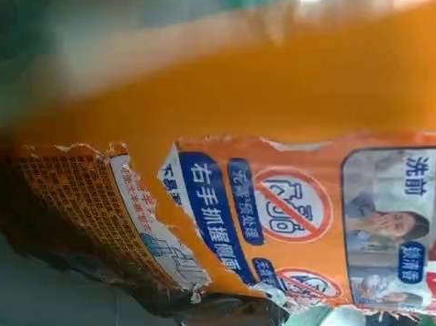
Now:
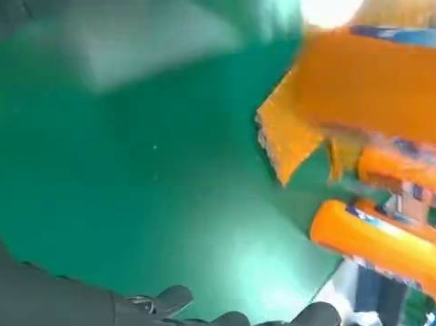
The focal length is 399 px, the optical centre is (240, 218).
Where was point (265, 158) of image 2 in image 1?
hidden
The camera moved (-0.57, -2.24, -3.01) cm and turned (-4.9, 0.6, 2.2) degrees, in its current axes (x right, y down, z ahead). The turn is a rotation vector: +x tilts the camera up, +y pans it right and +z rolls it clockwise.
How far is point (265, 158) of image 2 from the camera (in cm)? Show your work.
In image 1: hidden, so can't triangulate
Depth by eye ≈ 47.1 cm
